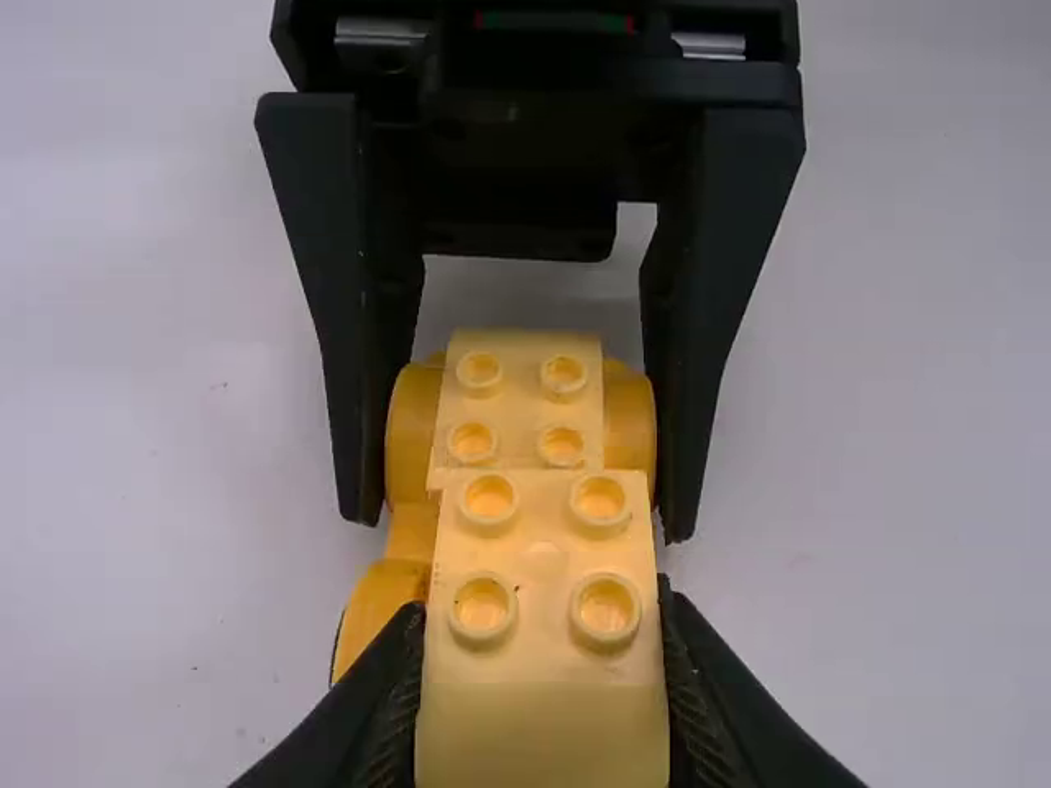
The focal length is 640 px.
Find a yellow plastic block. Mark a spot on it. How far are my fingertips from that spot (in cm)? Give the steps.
Where the fingertips would meet: pixel (542, 633), depth: about 9.5 cm
Yellow plastic block: pixel (542, 655), depth: about 8.3 cm
Forward = object depth - fingertip depth = 8.3 - 9.5 = -1.2 cm
Right of the fingertips: about 0.0 cm
Down from the fingertips: about -0.1 cm
Distance = sqrt(forward^2 + right^2 + down^2) = sqrt((-1.2)^2 + 0.0^2 + (-0.1)^2) = 1.2 cm
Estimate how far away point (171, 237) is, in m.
0.21
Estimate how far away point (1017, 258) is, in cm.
20.4
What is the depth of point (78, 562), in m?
0.15
